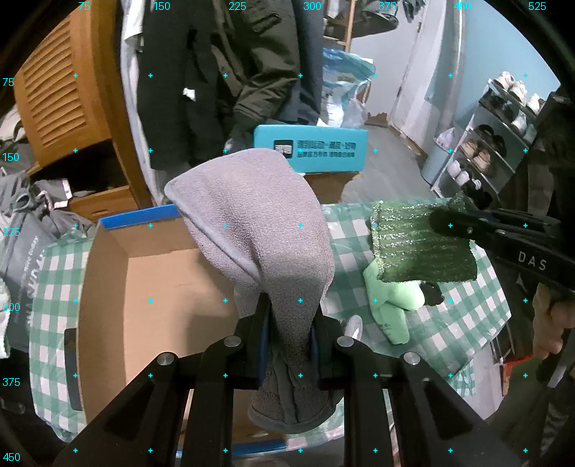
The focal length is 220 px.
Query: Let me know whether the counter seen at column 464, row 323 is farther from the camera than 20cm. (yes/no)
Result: yes
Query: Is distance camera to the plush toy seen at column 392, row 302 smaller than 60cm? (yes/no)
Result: yes
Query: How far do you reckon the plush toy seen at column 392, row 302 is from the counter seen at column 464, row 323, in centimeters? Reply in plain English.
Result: roughly 19.4cm
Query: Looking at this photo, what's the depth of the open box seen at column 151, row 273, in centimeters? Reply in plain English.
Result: Maybe 32.4cm.
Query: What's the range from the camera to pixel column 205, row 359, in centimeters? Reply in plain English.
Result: It's roughly 6.5cm from the lens.
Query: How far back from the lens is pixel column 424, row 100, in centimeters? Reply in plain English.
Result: The camera is 121.9cm from pixel column 424, row 100.
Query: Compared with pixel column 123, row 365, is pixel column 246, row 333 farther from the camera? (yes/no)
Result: no
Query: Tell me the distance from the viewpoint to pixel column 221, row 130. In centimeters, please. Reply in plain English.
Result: Close to 52.7cm.
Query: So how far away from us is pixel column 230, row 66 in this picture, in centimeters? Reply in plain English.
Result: Estimated at 43.7cm.
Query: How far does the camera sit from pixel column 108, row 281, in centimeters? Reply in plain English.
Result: Maybe 25.2cm.
